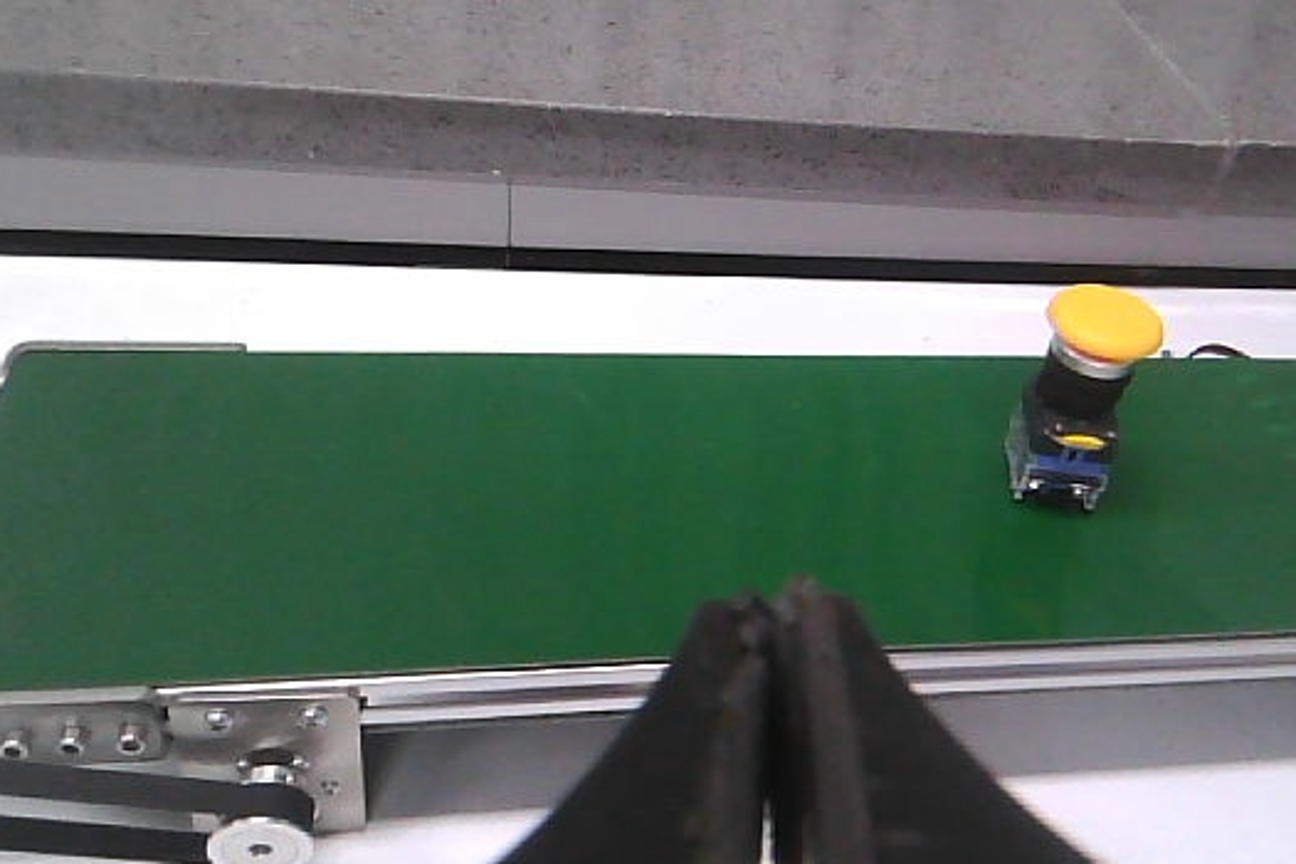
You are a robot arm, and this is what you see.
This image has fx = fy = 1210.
1.5 centimeters of clearance, enough for the yellow button located at <1099, 319>?
no
Where along the depth axis is the yellow button located at <1099, 319>, counting from the camera in centimetres?
39.5 centimeters
